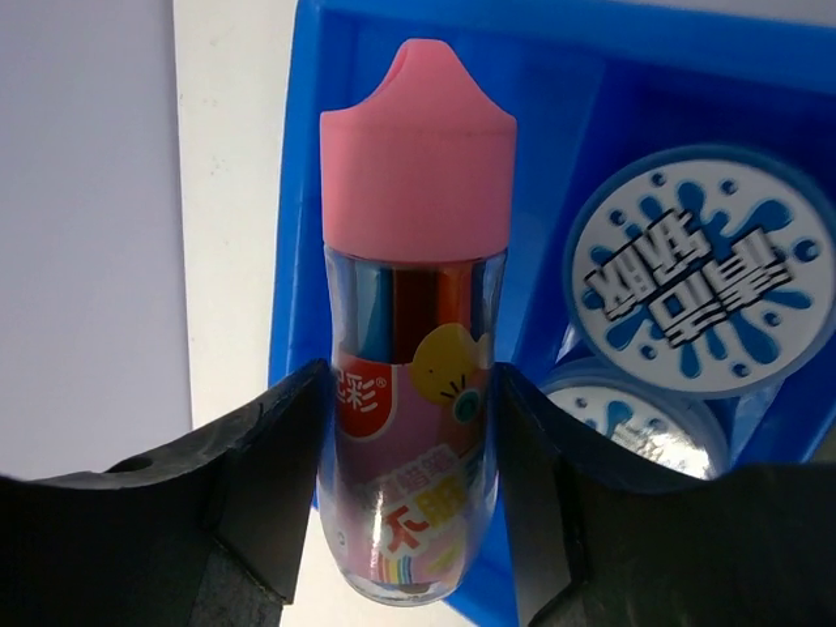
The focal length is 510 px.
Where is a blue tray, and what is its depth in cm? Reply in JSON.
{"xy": [549, 79], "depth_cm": 15.1}
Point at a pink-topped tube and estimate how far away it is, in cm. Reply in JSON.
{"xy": [414, 431], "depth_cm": 11.9}
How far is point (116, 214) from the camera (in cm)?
32.3
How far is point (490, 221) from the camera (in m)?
0.110
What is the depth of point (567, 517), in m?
0.058
